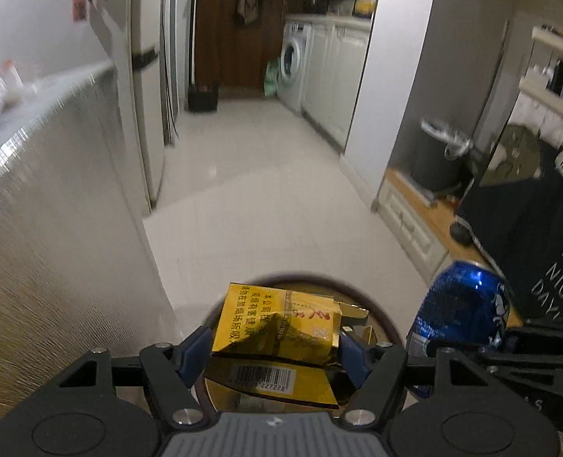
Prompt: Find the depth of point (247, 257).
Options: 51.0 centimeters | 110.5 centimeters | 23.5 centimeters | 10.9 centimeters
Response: 110.5 centimeters

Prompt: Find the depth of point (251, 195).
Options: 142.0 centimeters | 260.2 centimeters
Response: 142.0 centimeters

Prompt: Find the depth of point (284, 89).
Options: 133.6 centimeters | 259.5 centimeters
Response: 259.5 centimeters

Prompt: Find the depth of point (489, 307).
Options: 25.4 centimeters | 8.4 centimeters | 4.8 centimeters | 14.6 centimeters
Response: 14.6 centimeters

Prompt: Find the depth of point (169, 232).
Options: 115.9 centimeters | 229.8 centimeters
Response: 115.9 centimeters

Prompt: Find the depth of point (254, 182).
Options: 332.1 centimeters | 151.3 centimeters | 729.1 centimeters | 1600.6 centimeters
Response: 151.3 centimeters

